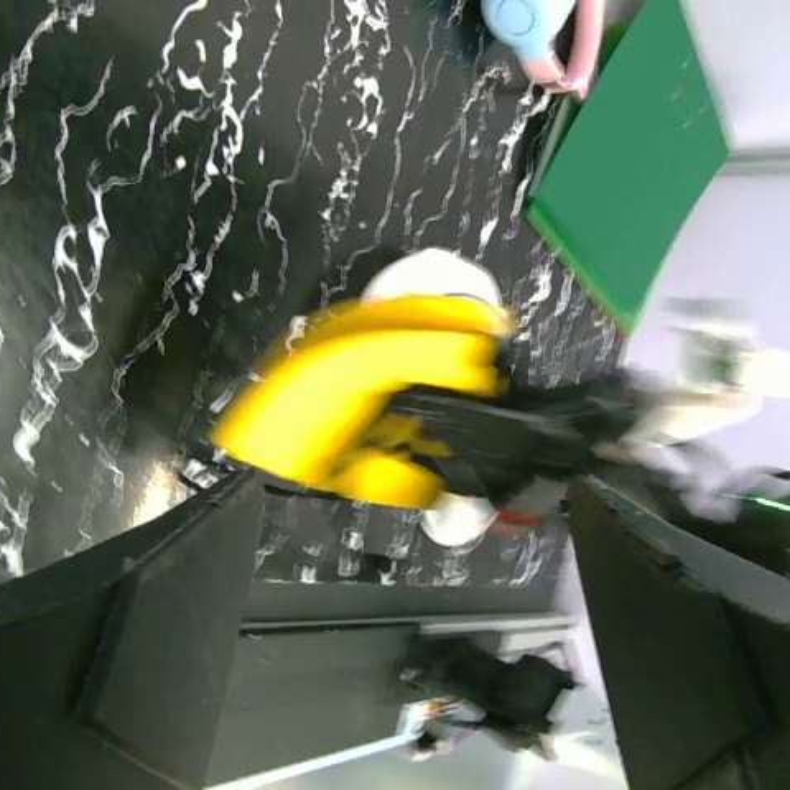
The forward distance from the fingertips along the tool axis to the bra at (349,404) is five inches.
